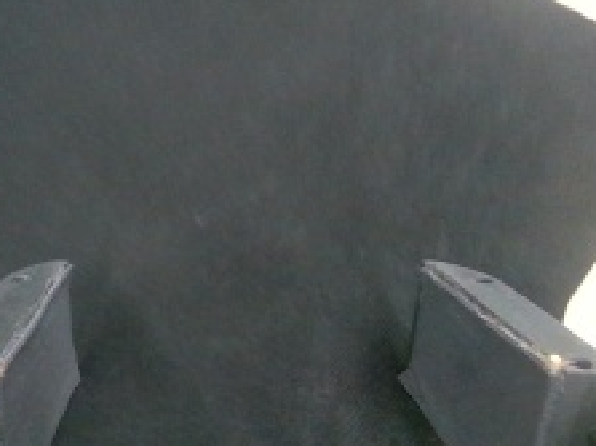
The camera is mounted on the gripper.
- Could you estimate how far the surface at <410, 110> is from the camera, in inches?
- 7 inches from the camera.
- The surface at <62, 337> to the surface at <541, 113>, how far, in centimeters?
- It's about 14 centimeters.
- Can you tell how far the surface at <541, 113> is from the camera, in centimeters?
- Close to 17 centimeters.
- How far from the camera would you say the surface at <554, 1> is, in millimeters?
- That's 182 millimeters.
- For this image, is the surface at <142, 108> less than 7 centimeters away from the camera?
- No.
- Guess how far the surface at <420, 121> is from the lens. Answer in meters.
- It's about 0.16 meters away.
